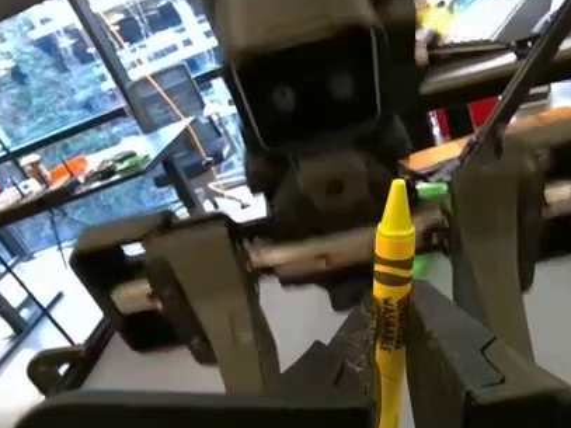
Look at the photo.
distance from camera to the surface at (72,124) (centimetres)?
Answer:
The surface at (72,124) sits about 334.3 centimetres away.
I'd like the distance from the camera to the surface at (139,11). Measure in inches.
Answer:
Looks like 121.1 inches.
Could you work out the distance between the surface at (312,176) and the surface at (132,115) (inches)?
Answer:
About 132.7 inches.
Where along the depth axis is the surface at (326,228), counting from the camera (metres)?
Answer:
It's about 0.163 metres away.
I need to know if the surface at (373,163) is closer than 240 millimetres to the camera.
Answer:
yes
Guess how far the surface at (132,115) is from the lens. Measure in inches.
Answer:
129.3 inches.
